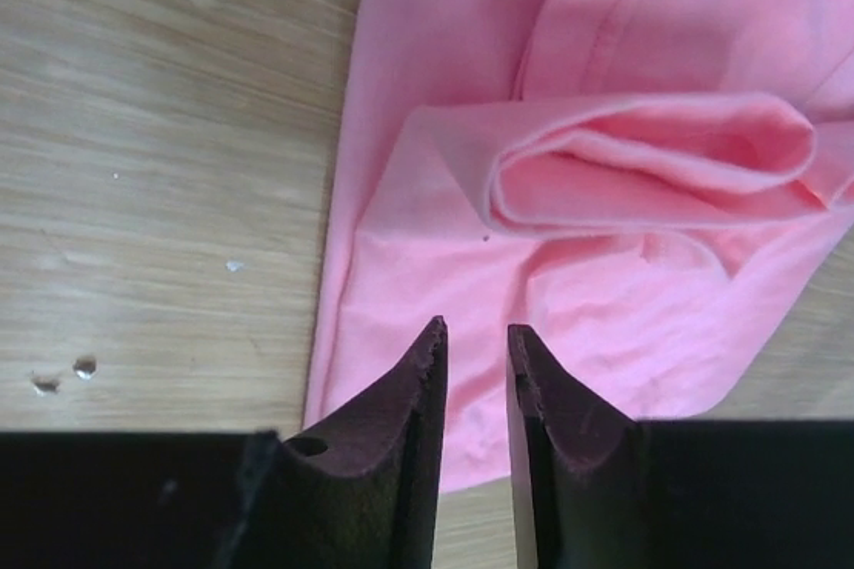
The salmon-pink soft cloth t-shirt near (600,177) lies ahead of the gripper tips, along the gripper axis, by 2.1 centimetres.
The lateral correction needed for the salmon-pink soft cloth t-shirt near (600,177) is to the right.
